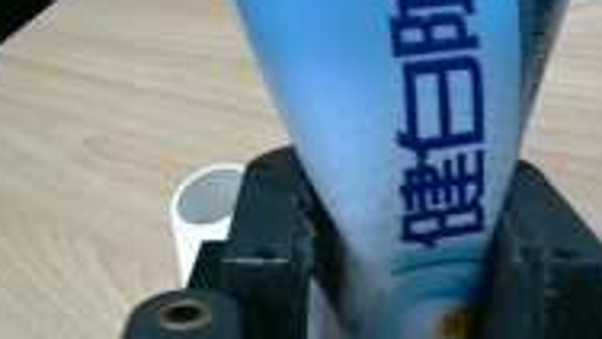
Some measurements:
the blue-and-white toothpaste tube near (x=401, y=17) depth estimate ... 7.1 cm
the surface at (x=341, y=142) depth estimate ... 7.6 cm
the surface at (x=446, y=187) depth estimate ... 7.8 cm
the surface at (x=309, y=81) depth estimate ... 7.4 cm
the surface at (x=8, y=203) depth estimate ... 36.4 cm
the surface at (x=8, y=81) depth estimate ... 46.4 cm
